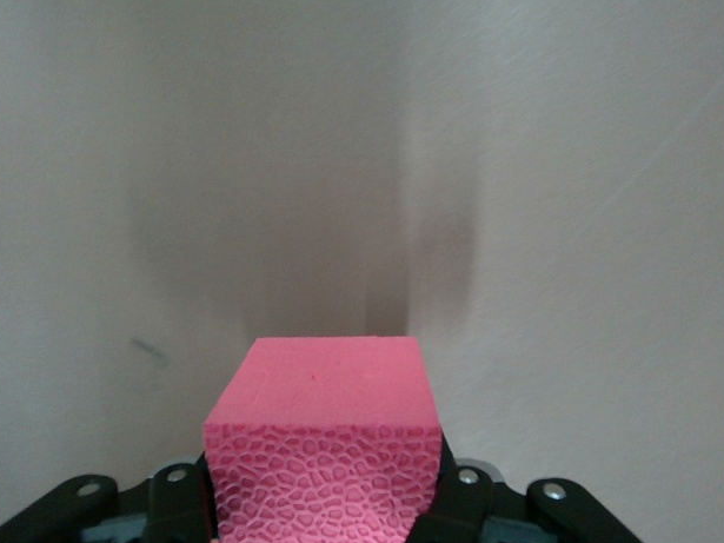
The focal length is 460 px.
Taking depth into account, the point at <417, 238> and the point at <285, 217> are 5.6 centimeters apart.
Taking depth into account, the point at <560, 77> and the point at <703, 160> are 6.4 centimeters apart.
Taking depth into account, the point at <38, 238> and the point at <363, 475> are 18.2 centimeters apart.
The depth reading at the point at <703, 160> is 17.4 centimeters.
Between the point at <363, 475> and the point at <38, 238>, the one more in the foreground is the point at <363, 475>.
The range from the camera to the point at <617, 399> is 19.1 centimeters.
